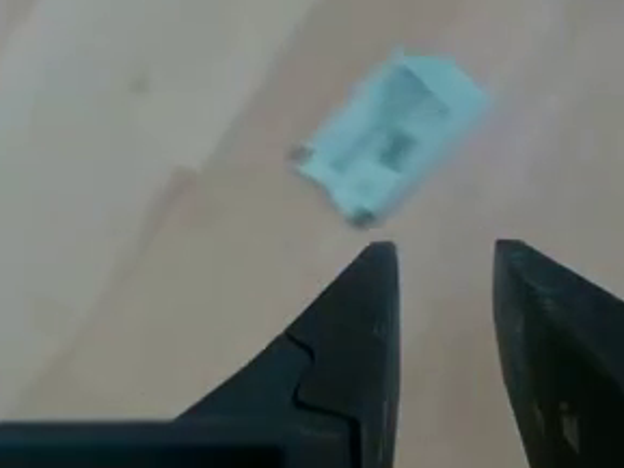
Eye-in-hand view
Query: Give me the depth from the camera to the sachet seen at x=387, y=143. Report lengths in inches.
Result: 8.9 inches
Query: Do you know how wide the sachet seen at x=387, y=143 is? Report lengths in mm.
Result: 35 millimeters
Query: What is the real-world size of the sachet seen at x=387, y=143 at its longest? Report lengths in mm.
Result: 59 millimeters
